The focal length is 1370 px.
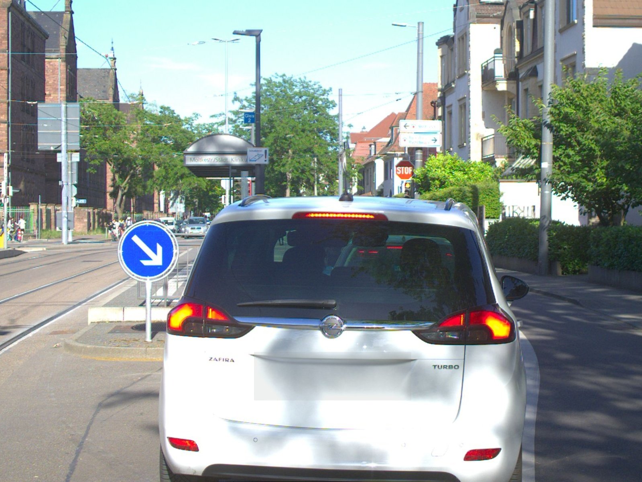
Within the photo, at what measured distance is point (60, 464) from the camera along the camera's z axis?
849 centimetres

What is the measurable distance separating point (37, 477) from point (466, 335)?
9.84 feet

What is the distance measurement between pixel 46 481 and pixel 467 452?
2820 mm

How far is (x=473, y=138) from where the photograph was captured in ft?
230

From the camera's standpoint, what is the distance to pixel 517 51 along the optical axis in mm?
66270

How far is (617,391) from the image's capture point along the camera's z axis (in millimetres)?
12632

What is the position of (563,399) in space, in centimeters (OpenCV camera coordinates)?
(213, 138, 1209)

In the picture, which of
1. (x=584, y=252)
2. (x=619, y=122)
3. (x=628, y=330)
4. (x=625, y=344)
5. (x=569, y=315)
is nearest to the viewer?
(x=625, y=344)

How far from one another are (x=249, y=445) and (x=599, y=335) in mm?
13060

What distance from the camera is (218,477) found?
249 inches

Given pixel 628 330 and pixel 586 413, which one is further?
pixel 628 330

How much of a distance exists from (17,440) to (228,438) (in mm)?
3569

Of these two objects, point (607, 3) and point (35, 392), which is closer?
point (35, 392)

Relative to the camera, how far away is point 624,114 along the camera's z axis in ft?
109

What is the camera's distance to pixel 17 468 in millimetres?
8386

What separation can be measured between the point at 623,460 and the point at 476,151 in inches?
2368

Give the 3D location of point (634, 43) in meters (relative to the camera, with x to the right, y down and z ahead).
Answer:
(11.31, -7.08, 49.55)

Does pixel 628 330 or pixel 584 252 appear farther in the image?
pixel 584 252

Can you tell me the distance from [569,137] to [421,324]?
96.1 feet

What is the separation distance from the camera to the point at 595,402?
1196 cm

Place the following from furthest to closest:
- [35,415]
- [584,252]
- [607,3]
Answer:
1. [607,3]
2. [584,252]
3. [35,415]

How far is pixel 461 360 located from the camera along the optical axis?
6.23 metres

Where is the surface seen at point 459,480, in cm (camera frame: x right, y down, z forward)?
(62, 106, 617)
